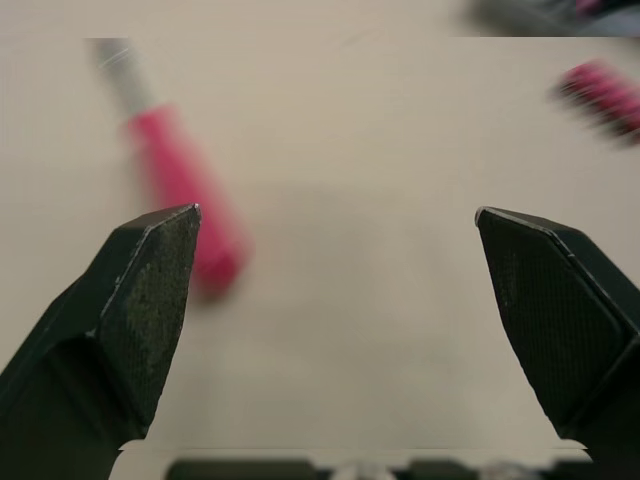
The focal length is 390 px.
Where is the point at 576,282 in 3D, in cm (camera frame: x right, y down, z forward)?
(4.2, 0.7, 6.4)

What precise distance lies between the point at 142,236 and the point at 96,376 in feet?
0.077

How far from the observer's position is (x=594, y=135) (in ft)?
0.677

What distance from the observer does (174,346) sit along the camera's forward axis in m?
0.081

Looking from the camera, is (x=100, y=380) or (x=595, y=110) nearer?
(x=100, y=380)

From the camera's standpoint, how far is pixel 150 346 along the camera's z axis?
2.71 inches

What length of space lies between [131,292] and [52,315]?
0.011m

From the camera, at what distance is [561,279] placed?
67mm

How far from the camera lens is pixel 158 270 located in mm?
72

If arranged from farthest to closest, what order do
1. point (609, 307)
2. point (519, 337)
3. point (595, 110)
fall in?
1. point (595, 110)
2. point (519, 337)
3. point (609, 307)

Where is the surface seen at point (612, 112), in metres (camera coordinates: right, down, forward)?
(0.159, -0.069, 0.212)

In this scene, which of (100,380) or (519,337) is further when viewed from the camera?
(519,337)

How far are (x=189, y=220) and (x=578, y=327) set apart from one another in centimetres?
8.1

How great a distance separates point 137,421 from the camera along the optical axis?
0.065 meters

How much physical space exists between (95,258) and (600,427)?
0.281 feet

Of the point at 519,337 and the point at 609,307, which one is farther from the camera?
the point at 519,337

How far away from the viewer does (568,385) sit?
66mm

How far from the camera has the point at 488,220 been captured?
0.314ft

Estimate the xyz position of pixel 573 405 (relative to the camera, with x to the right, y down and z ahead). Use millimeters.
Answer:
(42, 28, 65)

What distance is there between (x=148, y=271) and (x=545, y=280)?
71mm

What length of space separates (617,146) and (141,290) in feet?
0.768

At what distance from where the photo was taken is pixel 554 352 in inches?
2.74

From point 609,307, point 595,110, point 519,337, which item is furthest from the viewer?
point 595,110
